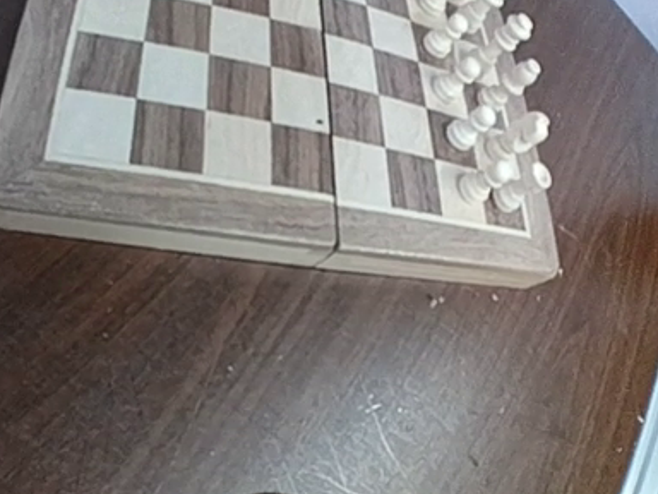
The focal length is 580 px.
Tell me the distance from the viewpoint to the pale chessmen @ column 473, row 64. 284 mm
Tell me the distance from the viewpoint to the spot at column 314, row 177. 247 mm
Tell me the distance from the viewpoint to the spot at column 597, row 126. 424 mm
